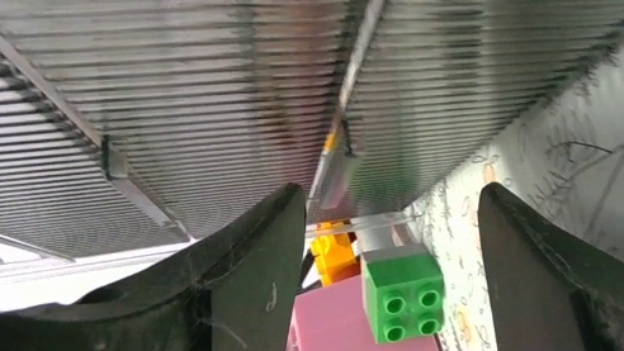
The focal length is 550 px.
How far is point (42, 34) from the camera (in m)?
0.07
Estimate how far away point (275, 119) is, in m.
0.12
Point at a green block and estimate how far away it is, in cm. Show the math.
Location: (402, 273)
Endpoints: (395, 248), (411, 337)
Span in the image = √((411 − 395)² + (337 − 248)²) = 90 px
Real span ≈ 4.1 cm
Distance from the camera = focal length × real span / span in the image = 550 × 4.1 / 90 = 25.1 cm
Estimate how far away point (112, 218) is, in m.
0.18
